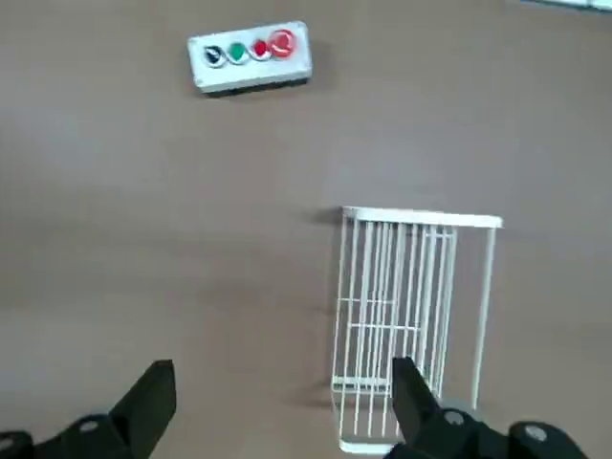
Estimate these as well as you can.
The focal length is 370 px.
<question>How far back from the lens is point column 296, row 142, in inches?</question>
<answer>24.0 inches from the camera.</answer>
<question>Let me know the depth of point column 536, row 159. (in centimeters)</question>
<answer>Estimated at 61.7 centimeters.</answer>
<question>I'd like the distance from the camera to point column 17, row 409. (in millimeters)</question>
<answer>Its depth is about 635 millimeters.</answer>
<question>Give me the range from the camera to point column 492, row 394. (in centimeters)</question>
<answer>65.0 centimeters or so.</answer>
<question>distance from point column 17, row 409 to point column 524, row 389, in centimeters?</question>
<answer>They're about 88.3 centimeters apart.</answer>
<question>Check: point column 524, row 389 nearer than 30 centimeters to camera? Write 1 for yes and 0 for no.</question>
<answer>0</answer>
